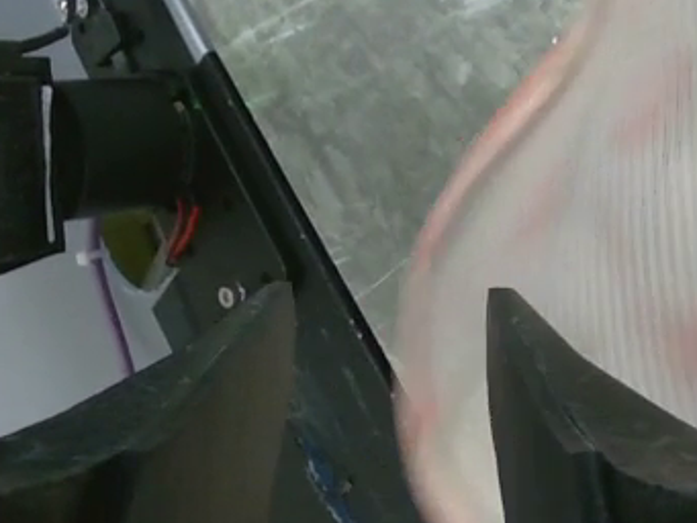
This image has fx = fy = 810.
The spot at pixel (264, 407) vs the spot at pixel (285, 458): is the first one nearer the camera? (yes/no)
Yes
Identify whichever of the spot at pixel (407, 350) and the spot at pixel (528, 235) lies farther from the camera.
spot at pixel (407, 350)
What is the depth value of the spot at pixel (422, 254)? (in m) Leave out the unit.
0.310
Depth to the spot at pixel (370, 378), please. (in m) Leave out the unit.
0.342
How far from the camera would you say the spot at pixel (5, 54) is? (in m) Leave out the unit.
0.307
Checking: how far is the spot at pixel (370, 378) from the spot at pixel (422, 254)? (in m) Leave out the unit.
0.064
